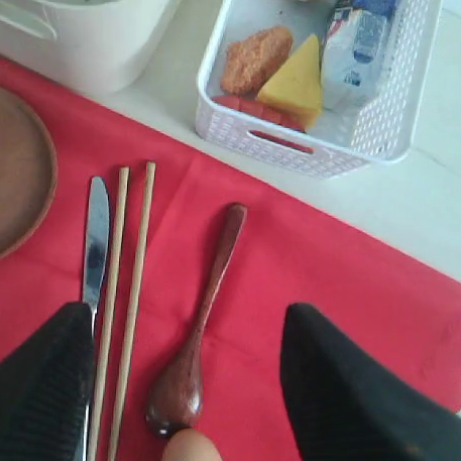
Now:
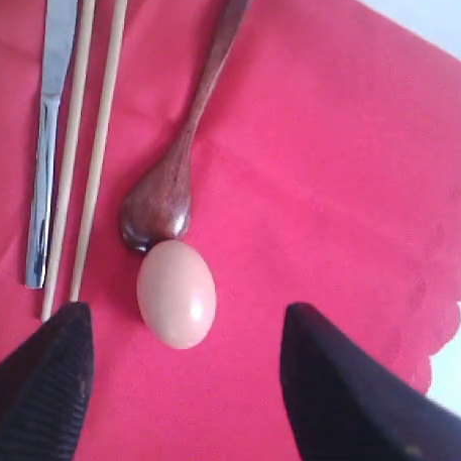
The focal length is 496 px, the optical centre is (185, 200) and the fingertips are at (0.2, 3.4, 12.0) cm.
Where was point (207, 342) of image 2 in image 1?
out of view
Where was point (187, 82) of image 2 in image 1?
[195, 289]
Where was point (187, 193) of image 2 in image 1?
[198, 385]
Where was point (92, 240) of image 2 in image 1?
[122, 428]
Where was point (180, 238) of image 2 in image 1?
[194, 426]
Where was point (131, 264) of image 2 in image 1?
[156, 449]
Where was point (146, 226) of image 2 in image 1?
[167, 416]
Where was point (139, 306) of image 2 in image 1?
out of view
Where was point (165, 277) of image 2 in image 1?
[183, 460]
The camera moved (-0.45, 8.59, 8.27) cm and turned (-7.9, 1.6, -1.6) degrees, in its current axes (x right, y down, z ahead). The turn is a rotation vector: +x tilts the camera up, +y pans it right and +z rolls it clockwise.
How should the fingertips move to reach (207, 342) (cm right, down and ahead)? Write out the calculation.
In image 1: out of view, so can't triangulate
Depth: about 29.0 cm
Right of the camera = (x - centre x) * depth / focal length = (207 - 185) * 29.0 / 496 = 1.3 cm
Down from the camera = (y - centre y) * depth / focal length = (342 - 200) * 29.0 / 496 = 8.3 cm
From the fingertips = (right, down, depth) - fingertips = (1.3, 8.3, 29.0) - (0.2, 3.4, 12.0) = (1.1, 4.9, 17.0) cm
Would the fingertips close on that exact spot? no
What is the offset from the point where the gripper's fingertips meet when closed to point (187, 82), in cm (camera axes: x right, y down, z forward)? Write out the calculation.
In image 1: (195, 289)
Lens distortion: small
With the camera's turn undone = (195, 289) rotated by (7.9, -1.6, 1.6) degrees = (180, 220)
Shift in y = 220 - 82 = 138 px
Pixels from centre = 220 - 200 = 20 px
Depth = (focal length * move down - pixels from centre * move ahead) / shift = (496 * 8.59 - 20 * 8.27) / 138 = (4260.64 - 165.4) / 138 = 4095.24 / 138 = 29.7 cm
Right of the camera = (x - centre x) * depth / focal length = (187 - 185) * 29.7 / 496 = 0.1 cm
Down from the camera = (y - centre y) * depth / focal length = (82 - 200) * 29.7 / 496 = -7.1 cm
From the fingertips = (right, down, depth) - fingertips = (0.1, -7.1, 29.7) - (0.2, 3.4, 12.0) = (-0.1, -10.5, 17.7) cm
Would the fingertips close on that exact spot? no
